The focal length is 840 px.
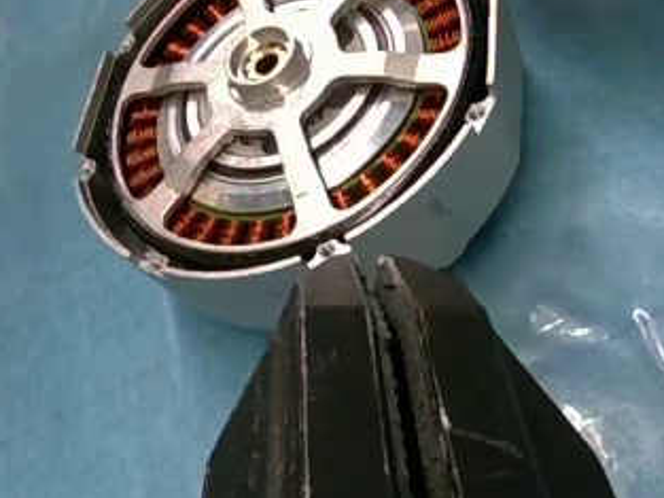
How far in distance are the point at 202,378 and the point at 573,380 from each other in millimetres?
75

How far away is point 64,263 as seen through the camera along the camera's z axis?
0.209m

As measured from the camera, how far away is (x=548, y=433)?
7.1 centimetres

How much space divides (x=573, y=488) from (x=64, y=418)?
144 millimetres

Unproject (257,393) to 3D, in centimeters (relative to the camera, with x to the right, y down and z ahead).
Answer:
(-0.7, 1.3, 7.7)

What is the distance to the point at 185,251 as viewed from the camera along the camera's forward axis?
0.513 ft

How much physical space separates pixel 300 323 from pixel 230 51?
10.1cm

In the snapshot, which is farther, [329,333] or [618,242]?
[618,242]

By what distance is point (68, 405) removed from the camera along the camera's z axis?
18.8 centimetres

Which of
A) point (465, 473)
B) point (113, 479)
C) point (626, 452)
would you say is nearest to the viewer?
point (465, 473)

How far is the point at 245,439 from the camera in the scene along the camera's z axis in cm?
7.2

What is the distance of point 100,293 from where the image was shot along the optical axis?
0.656 ft

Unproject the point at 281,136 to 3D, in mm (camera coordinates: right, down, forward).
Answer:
(-10, -21, 156)

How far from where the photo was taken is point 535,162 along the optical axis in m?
0.173

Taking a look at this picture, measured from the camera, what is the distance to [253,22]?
0.167 metres

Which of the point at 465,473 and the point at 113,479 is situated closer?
the point at 465,473

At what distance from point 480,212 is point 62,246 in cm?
11.1

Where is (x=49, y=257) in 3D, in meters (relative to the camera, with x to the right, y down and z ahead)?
(-0.073, 0.003, 0.212)

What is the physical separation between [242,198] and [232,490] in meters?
0.094

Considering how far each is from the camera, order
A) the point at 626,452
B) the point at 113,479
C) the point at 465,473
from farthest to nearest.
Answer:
the point at 113,479 → the point at 626,452 → the point at 465,473

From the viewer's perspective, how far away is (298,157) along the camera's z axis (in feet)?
0.503

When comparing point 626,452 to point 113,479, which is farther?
point 113,479
